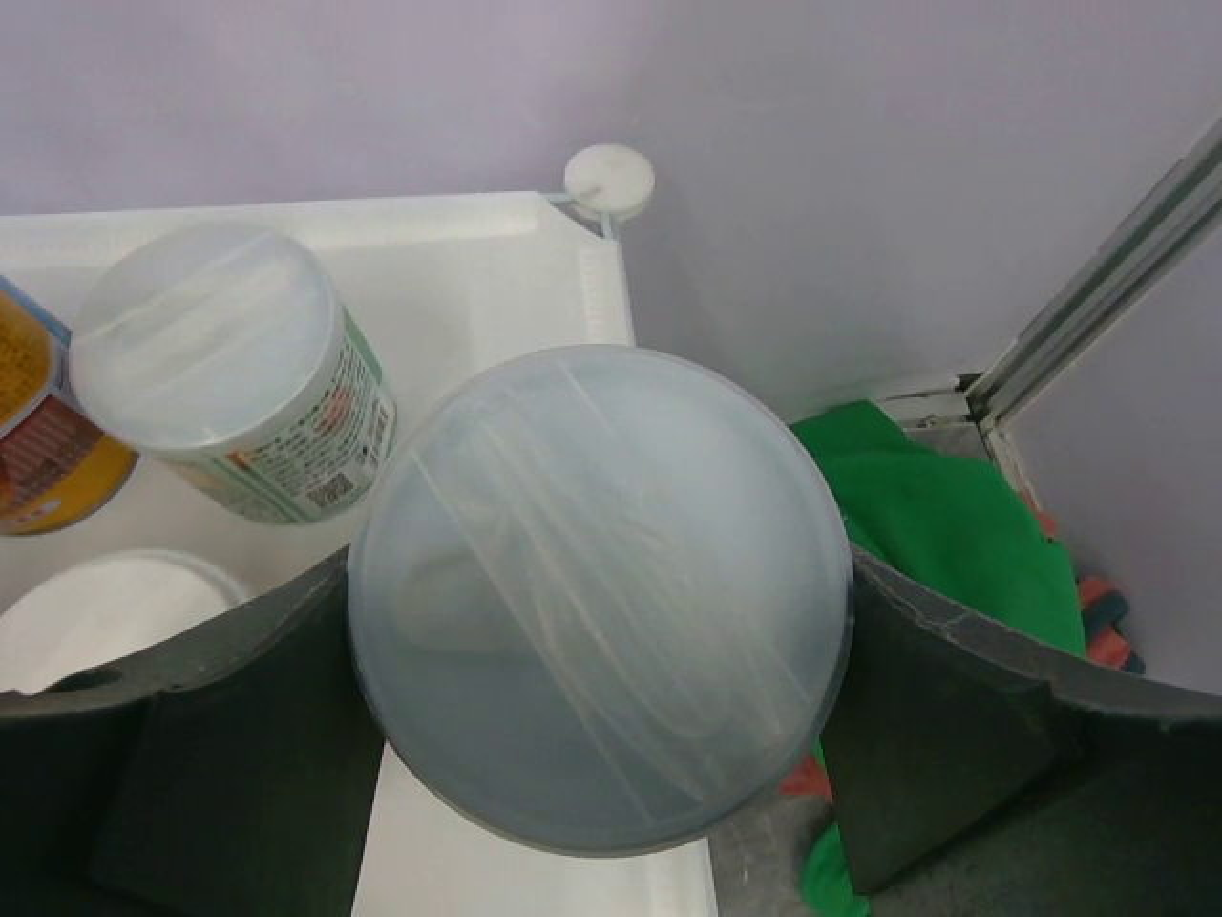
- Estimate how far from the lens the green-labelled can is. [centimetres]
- Somewhere near 18.4 centimeters.
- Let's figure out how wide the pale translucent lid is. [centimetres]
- Best guess: 7.4 centimeters.
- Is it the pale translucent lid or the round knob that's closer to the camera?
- That would be the pale translucent lid.
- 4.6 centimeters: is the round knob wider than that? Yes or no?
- no
